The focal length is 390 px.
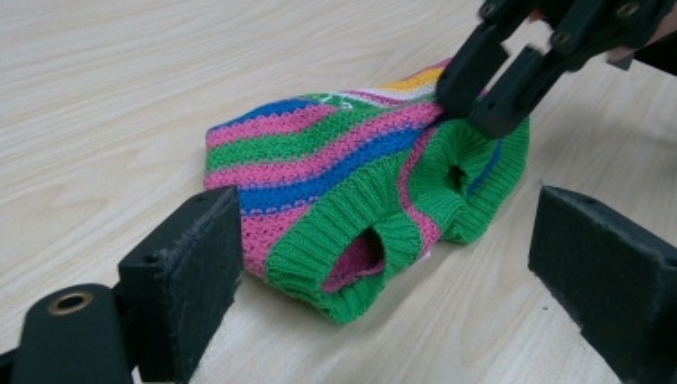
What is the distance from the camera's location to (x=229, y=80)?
0.880 feet

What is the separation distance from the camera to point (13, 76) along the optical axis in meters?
0.243

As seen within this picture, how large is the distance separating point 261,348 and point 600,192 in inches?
8.66

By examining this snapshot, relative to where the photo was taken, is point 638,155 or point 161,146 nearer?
point 161,146

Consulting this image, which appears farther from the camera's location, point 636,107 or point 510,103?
point 636,107

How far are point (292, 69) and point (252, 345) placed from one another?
0.657ft

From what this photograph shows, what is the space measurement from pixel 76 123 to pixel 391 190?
0.181 meters

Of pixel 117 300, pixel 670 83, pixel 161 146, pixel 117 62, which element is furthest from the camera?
pixel 670 83

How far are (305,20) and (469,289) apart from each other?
27.0 cm

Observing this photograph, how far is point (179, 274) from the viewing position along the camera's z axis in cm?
6.9

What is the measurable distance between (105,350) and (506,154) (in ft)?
0.687

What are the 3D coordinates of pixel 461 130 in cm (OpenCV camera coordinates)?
(6.1, -3.0, 19.0)

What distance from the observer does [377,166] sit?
0.552ft

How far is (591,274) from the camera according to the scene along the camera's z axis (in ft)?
0.238

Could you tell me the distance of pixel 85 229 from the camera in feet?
0.586

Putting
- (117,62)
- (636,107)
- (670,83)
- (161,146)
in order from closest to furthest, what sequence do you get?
1. (161,146)
2. (117,62)
3. (636,107)
4. (670,83)

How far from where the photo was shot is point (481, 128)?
6.64 inches

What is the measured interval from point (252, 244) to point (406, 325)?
73 mm

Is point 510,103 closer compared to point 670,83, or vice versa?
point 510,103

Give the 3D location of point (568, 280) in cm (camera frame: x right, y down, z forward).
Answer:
(4.7, 1.8, 7.8)

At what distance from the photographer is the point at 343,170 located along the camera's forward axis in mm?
170

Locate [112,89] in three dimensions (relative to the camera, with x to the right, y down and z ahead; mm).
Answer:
(-141, -64, 247)

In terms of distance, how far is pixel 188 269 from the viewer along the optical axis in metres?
0.072
